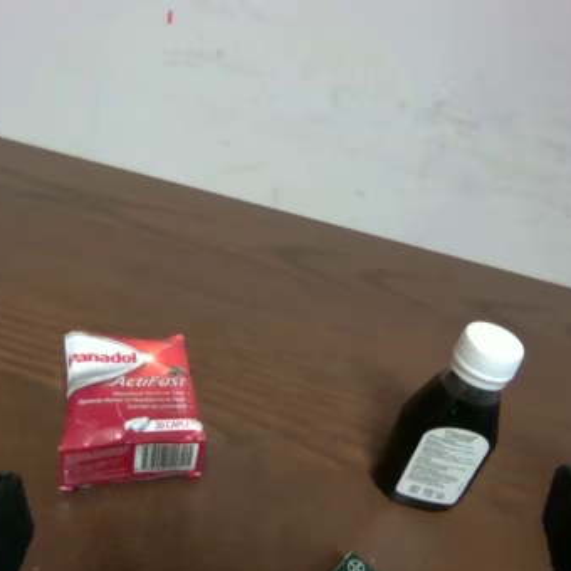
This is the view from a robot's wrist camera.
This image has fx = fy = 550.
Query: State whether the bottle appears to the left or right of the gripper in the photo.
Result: Right
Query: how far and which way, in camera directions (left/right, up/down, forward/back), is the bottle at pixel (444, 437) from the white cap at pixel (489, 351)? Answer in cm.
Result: 1.5 cm left, 4.5 cm down and 2.2 cm forward
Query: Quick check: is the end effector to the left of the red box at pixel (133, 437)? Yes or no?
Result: No
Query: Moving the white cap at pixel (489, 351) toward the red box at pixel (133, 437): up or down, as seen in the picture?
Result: Down
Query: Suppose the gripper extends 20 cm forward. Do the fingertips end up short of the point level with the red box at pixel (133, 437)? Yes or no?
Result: No
